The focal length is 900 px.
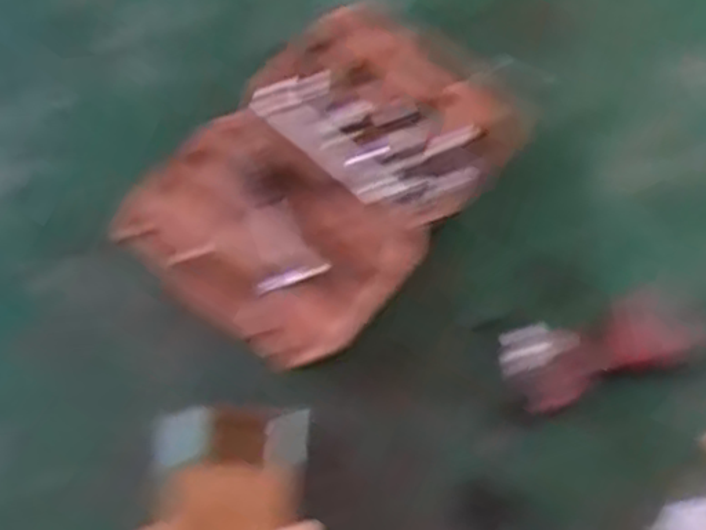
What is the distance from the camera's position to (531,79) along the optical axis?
1.54m

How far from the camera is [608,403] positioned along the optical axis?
4.306ft

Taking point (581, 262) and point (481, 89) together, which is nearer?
point (581, 262)

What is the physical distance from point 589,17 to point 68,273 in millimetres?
1273

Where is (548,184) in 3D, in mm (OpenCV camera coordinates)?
(305, -126, 1397)

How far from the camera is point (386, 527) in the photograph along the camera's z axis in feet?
4.07

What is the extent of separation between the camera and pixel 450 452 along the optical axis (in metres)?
1.28

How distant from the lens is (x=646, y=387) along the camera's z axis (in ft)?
4.33

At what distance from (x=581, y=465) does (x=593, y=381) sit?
12.5 cm

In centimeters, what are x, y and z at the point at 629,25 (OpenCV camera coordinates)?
(61.8, -53.4, 199.6)

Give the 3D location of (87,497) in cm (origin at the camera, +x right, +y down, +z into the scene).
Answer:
(-37.1, 32.5, 127.4)

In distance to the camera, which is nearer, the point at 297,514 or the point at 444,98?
the point at 297,514

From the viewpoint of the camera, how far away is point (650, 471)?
128.1cm

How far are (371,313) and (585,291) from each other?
326mm

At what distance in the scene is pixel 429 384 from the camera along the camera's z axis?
4.266 ft

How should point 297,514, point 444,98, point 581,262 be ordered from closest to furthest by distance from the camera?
point 297,514, point 581,262, point 444,98

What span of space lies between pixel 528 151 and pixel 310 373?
0.50m

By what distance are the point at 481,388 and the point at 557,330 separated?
0.487 ft

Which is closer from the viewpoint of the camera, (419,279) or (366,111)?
(419,279)

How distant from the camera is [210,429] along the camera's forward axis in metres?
1.22

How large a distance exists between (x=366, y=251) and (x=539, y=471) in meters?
0.42

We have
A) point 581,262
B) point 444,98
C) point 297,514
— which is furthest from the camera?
point 444,98

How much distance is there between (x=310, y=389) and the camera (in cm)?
128.0
